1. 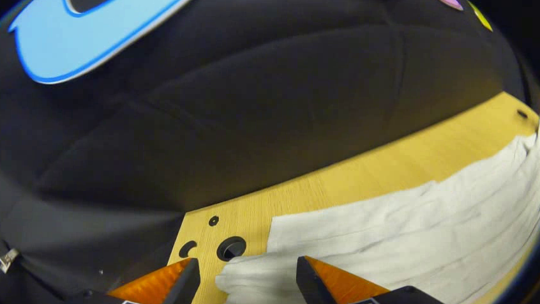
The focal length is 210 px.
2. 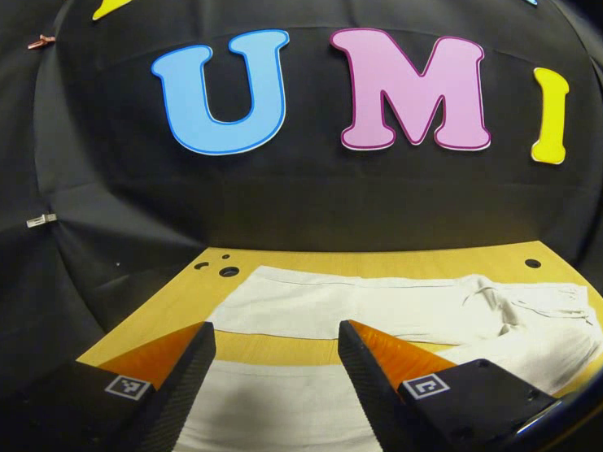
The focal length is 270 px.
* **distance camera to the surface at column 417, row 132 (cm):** 48.8
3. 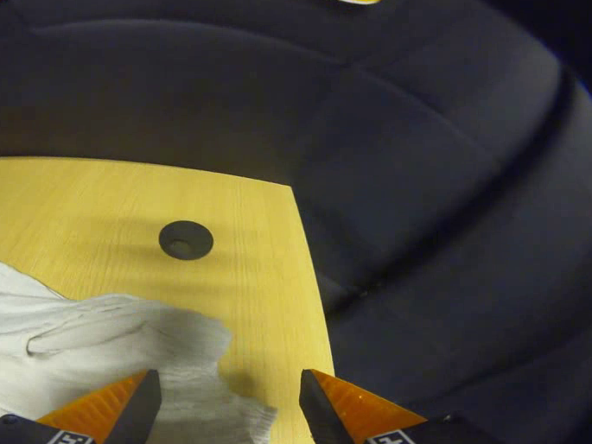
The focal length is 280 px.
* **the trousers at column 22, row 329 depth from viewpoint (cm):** 10.8
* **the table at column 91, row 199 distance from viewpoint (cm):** 24.8
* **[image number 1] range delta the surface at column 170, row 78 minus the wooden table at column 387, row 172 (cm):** -11.1
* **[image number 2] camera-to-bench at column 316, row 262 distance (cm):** 67.7
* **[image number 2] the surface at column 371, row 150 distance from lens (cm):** 53.0
